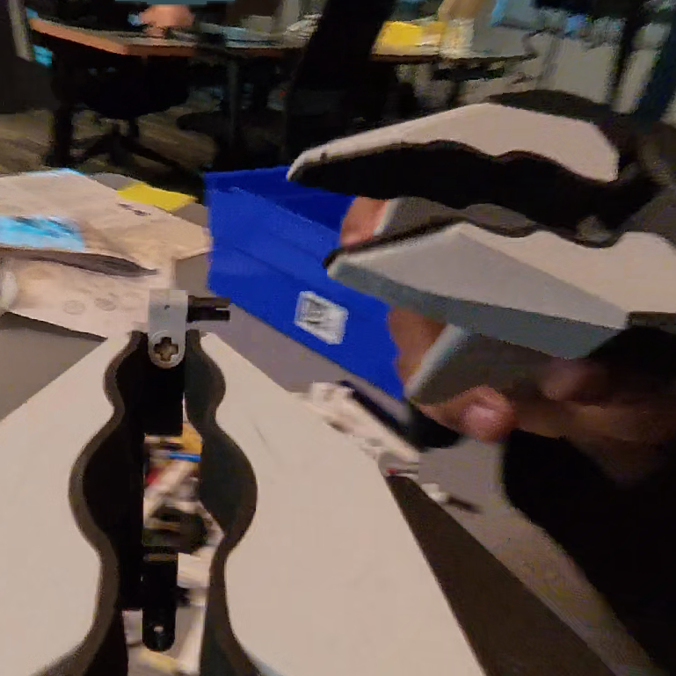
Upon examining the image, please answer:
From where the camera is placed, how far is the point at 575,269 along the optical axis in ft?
0.553

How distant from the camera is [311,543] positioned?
84 millimetres

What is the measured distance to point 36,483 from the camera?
8.5cm

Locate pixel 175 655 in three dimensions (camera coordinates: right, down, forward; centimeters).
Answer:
(-7.1, 13.7, 28.6)

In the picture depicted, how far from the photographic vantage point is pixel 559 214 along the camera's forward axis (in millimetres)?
211

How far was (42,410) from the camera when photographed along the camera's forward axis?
9.9 cm

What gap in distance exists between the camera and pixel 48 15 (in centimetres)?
256.3

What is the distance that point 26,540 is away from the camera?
7.6 cm

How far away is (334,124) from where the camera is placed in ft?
9.249

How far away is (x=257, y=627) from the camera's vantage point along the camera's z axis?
2.81 inches
